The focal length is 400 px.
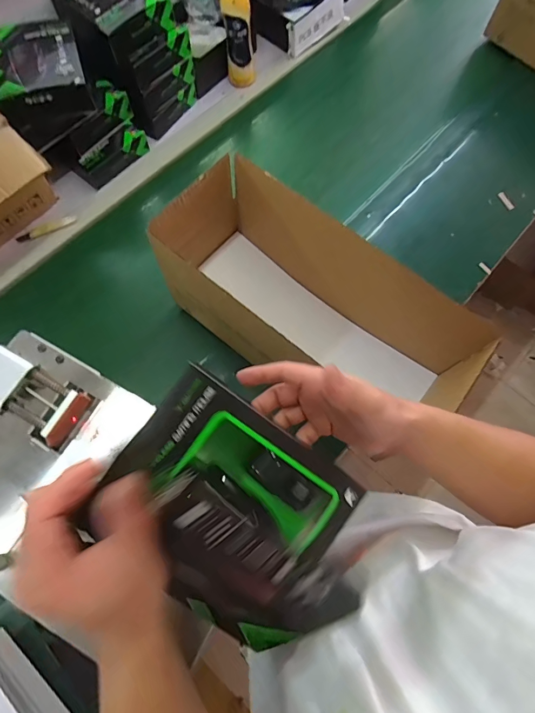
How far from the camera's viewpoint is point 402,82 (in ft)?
3.352

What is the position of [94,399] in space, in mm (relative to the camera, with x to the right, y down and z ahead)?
(-187, 47, 430)

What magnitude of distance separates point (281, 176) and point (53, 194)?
1.837ft

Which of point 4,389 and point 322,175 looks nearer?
point 4,389

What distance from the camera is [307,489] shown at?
0.339 m

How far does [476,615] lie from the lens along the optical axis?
0.240m

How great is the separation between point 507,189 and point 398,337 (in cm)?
47.9

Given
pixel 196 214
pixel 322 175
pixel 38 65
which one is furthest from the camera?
pixel 322 175

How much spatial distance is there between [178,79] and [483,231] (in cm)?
78.2

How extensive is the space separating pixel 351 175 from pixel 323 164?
0.275 feet

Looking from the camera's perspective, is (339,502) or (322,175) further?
(322,175)

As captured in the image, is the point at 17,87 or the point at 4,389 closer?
the point at 4,389

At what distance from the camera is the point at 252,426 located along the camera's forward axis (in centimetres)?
32.2

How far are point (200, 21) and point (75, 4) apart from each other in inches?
13.79

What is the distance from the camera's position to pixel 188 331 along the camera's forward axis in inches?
30.88

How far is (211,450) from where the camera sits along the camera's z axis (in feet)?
1.210

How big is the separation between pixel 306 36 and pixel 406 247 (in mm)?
593

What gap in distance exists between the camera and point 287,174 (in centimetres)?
107.0

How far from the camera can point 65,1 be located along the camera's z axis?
2.502ft

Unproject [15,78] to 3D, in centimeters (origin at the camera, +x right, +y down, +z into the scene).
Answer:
(-43.9, -48.5, 69.3)

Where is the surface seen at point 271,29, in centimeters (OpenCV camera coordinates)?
(1.0, -82.1, 100.0)

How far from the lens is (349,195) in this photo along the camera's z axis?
3.303ft

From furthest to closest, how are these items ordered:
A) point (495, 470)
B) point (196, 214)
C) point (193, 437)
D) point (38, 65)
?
point (38, 65) > point (196, 214) > point (495, 470) > point (193, 437)
